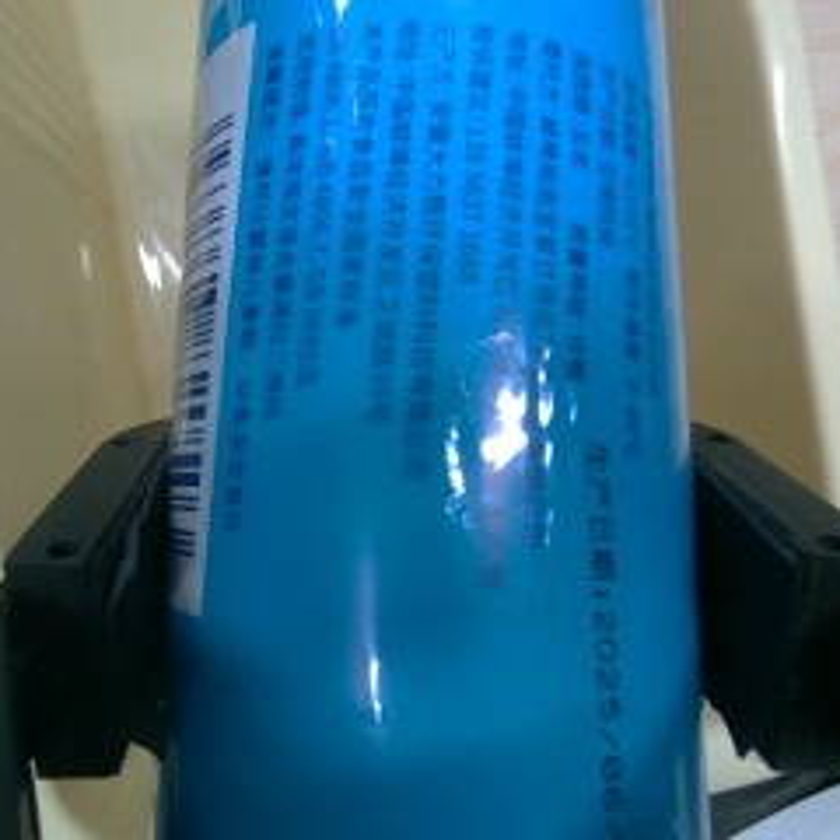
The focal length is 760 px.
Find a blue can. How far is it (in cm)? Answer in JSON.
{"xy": [435, 677], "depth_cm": 6.5}
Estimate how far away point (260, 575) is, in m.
0.071
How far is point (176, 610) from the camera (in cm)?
7.8
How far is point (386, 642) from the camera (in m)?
0.066
